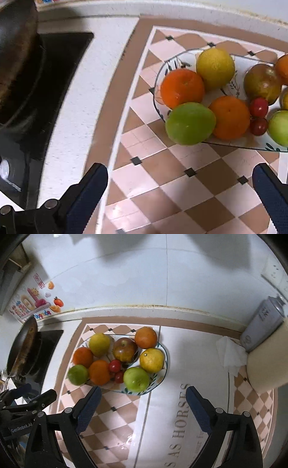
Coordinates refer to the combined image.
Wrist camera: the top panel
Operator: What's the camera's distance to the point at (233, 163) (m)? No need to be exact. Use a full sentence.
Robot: The distance between the lens and the point at (233, 163) is 0.25 m.
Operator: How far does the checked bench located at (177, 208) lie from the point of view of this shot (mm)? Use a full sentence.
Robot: The depth of the checked bench located at (177, 208) is 243 mm.
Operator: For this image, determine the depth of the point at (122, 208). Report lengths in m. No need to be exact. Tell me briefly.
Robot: The point at (122, 208) sits 0.26 m from the camera.
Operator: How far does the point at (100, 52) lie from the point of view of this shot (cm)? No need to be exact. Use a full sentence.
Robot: Along the camera's viewing axis, the point at (100, 52) is 36 cm out.
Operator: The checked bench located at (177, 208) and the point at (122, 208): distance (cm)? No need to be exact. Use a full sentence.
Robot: The checked bench located at (177, 208) and the point at (122, 208) sit about 8 cm from each other.
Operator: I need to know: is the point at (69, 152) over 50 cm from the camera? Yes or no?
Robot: No
